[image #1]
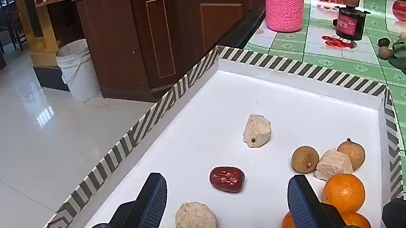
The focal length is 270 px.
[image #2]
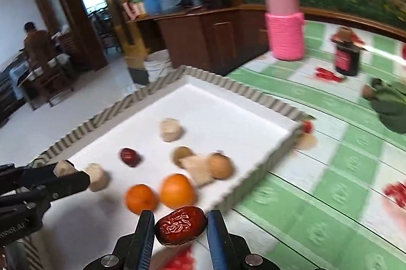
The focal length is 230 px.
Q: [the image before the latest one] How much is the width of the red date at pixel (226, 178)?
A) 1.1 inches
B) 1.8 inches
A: A
